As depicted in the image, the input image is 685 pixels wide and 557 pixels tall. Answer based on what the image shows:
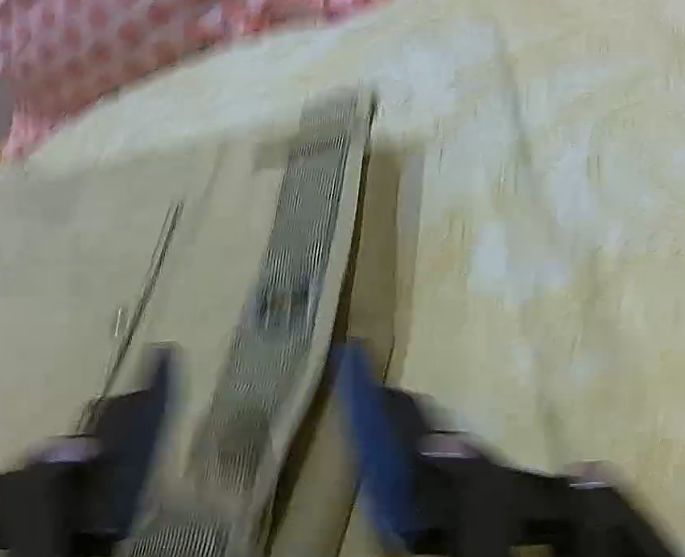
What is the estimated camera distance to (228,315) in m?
0.18

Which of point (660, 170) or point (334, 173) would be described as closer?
point (660, 170)

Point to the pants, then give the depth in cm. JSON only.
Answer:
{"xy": [36, 301], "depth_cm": 24.2}

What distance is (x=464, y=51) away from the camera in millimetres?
239

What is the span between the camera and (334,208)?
0.18 m

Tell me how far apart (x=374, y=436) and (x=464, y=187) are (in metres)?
0.12

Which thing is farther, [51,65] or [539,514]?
[51,65]

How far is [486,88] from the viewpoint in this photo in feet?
0.71

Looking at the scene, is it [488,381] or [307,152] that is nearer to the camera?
[488,381]

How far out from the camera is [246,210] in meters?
0.21

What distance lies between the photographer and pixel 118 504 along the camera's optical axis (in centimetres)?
7.2

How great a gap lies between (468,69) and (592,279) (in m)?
0.14

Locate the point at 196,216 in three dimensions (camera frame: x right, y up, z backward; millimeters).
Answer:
(-67, 28, -222)

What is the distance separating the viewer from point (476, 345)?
0.468 ft

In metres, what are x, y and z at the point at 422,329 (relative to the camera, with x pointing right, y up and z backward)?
(0.025, -0.016, -0.155)

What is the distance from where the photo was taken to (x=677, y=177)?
144 mm

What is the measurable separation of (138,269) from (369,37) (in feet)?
0.66

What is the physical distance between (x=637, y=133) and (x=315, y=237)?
0.14 meters
